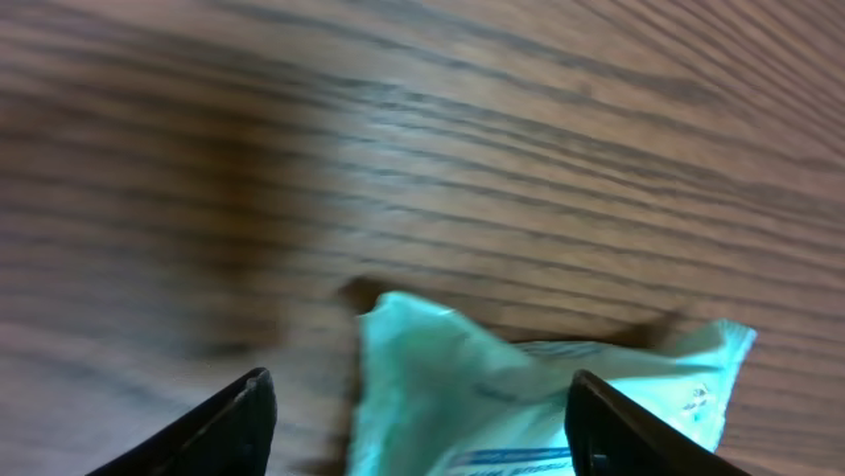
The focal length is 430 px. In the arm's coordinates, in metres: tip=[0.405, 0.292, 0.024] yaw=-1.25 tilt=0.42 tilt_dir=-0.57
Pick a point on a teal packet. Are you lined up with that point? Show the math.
Teal packet: at (462, 409)
Where the gripper would land: (390, 351)
Gap right in the image ≈ 0.017 m
Gap up in the image ≈ -0.015 m
Image right, in the arm's axes = (cos(yaw), sin(yaw)) = (cos(-1.25), sin(-1.25)) = (0.315, -0.949)
Image up, in the arm's axes = (-sin(yaw), cos(yaw)) = (0.949, 0.315)
Move = gap right × image right + gap up × image up = 0.017 × (0.315, -0.949) + (-0.015) × (0.949, 0.315) = (-0.009, -0.021) m
New position = tip + move = (0.405, 0.292) + (-0.009, -0.021) = (0.396, 0.271) m
Distance to move = √((-0.009)² + (-0.021)²) = 0.023 m
Lined up (within 0.02 m)? 0.023 ≥ 0.02, so no
